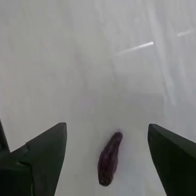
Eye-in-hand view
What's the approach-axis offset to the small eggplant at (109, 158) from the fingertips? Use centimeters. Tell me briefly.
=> Roughly 6.0 cm ahead of the tips.
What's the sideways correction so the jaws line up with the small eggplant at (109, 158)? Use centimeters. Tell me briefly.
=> Close to 0.8 cm right.
